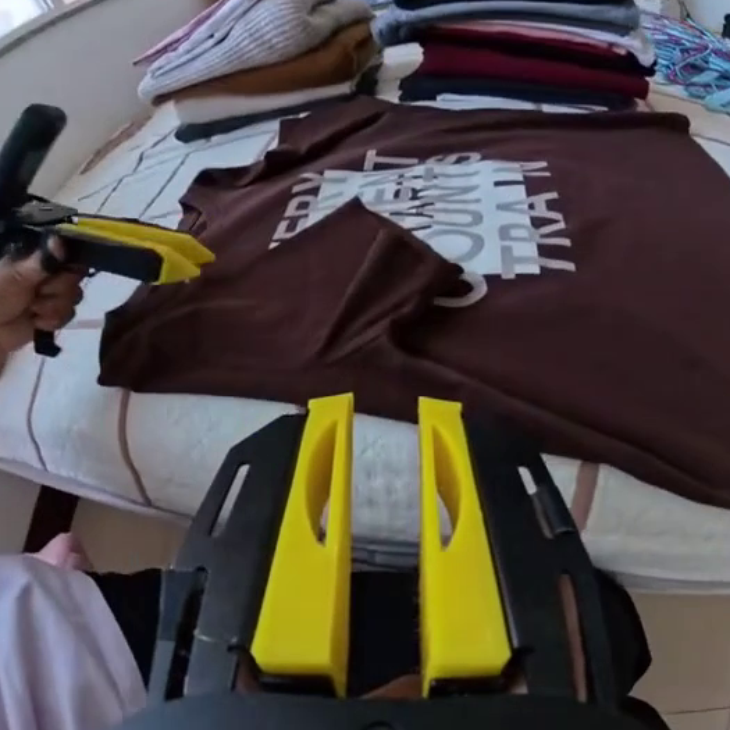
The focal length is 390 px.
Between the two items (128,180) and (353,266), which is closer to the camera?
(353,266)

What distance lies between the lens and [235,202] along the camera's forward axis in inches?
17.73

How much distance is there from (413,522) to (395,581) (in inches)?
2.03

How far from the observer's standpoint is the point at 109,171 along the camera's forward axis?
2.667 ft

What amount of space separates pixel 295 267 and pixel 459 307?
0.497 ft

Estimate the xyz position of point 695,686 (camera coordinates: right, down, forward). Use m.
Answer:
(0.718, 0.634, 0.445)

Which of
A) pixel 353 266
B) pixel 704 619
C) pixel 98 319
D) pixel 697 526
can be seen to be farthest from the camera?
pixel 704 619

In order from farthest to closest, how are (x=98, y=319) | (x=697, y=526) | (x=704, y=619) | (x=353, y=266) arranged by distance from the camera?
1. (x=704, y=619)
2. (x=98, y=319)
3. (x=353, y=266)
4. (x=697, y=526)

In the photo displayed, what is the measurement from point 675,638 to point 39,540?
175.5cm

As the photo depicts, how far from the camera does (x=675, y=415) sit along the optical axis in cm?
20.7

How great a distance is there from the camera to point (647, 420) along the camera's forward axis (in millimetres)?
209

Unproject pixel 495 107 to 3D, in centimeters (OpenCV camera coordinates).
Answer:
(16.7, -35.7, 46.6)

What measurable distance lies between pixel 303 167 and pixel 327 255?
7.26 inches

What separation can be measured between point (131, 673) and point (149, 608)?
6.2 centimetres

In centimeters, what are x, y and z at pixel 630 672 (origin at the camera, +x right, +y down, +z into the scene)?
(18.9, 20.4, 17.5)

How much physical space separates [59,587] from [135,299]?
0.957ft

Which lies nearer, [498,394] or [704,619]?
[498,394]

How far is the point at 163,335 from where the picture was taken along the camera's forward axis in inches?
13.55

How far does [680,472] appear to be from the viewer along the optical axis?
0.20m

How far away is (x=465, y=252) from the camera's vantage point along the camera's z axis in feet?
1.00

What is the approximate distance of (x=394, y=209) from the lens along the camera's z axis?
36.1 cm

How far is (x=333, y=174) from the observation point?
42.3 centimetres

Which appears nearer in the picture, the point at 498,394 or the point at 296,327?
the point at 498,394
